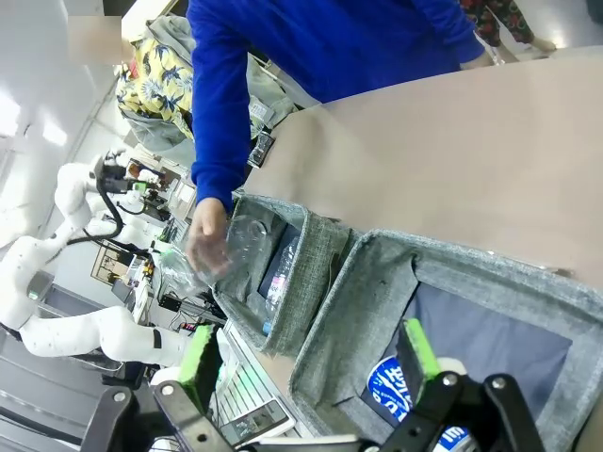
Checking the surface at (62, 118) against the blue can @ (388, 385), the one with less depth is the blue can @ (388, 385).
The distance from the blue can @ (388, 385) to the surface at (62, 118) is 209.2 inches.
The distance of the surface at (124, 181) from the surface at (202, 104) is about 16.3 inches.
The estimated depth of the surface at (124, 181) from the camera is 35.7 inches.
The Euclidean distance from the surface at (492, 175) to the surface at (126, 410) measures 16.2 inches.
